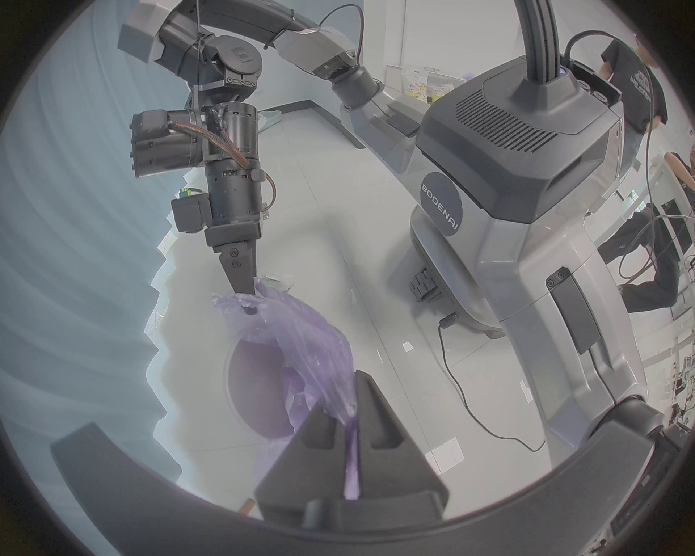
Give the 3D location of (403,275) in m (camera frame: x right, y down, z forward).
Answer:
(0.181, -0.011, 0.600)

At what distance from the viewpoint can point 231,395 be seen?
0.246 meters

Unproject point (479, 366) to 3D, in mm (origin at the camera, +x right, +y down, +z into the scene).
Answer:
(388, 260, 451)

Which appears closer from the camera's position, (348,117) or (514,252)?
(514,252)

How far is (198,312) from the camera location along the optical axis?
22.46 inches

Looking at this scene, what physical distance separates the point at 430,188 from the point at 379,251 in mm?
442

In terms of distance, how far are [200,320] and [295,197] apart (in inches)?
24.99

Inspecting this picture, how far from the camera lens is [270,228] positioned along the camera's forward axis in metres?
0.716

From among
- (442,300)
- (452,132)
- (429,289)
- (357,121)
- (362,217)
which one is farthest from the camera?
(362,217)

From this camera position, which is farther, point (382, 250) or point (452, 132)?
point (382, 250)

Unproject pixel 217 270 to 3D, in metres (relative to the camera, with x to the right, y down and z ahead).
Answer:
(-0.515, -0.034, 0.646)

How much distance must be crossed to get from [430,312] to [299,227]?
561mm

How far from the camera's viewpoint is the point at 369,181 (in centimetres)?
83.3

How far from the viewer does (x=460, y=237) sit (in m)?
0.189

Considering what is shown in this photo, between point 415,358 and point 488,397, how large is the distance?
262 mm

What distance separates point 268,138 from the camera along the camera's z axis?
1.083m

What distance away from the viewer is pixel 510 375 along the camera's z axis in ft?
1.399

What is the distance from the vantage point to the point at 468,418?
0.386 meters

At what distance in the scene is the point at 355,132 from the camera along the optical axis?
0.339 metres

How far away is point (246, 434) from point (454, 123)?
2.524 feet

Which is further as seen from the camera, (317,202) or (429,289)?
(317,202)

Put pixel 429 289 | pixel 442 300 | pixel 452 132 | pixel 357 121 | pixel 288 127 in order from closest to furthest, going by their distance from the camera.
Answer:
pixel 452 132
pixel 357 121
pixel 429 289
pixel 442 300
pixel 288 127

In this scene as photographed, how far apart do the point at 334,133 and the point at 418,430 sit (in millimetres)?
1586
